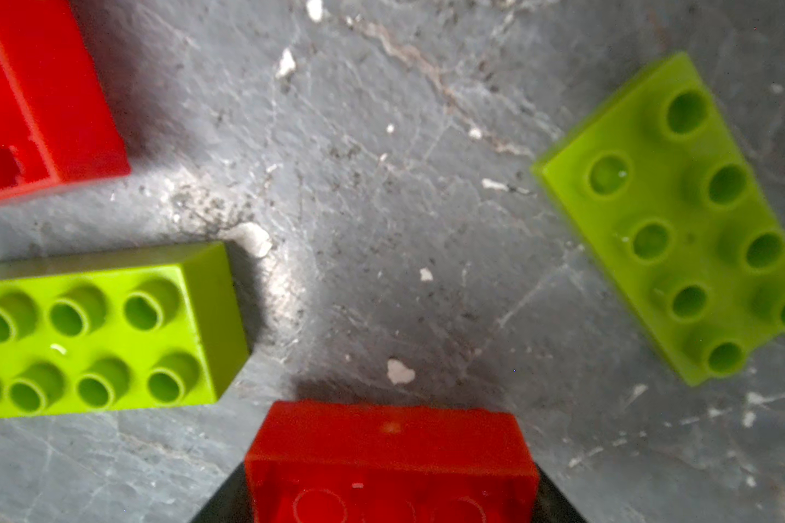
### Starting from the middle of the photo, should the arm slide right or left to avoid the green brick located at 73,336?
(A) right (B) left
(A)

### With a gradient filter shading the lower part of the frame, which of the red brick located at 390,511 or the green brick located at 73,336 receives heavier shading?
(A) the green brick (B) the red brick
(B)

### Discarding the one that sits higher in the picture, which of the green brick located at 73,336 or the red brick located at 390,511 is kept?
(A) the green brick (B) the red brick
(B)

### Pick the item nearer the photo's right edge: the red brick located at 390,511 or the green brick located at 73,336?
(A) the green brick (B) the red brick
(B)

### Would turning the camera to the left make the thin green plate located at 683,224 drift toward the edge of the frame?
(A) no (B) yes
(B)

